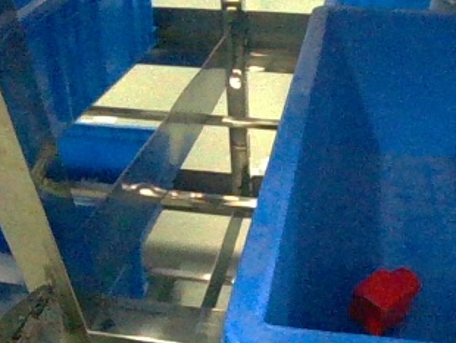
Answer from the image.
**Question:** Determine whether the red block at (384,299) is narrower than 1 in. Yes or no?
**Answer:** no

